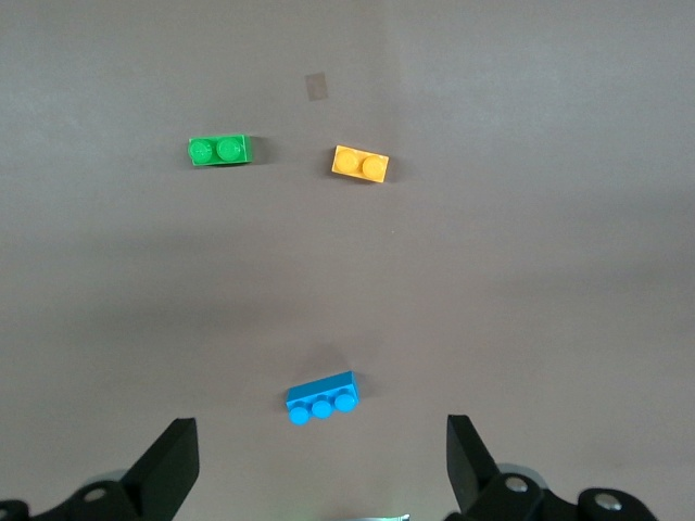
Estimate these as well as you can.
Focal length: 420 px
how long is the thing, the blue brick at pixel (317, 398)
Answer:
around 98 millimetres
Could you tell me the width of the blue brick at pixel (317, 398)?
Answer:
around 54 millimetres
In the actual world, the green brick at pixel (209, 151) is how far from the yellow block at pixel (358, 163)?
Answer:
around 170 millimetres
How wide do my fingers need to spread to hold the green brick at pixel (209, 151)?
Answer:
around 31 millimetres
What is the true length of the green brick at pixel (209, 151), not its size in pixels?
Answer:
around 68 millimetres
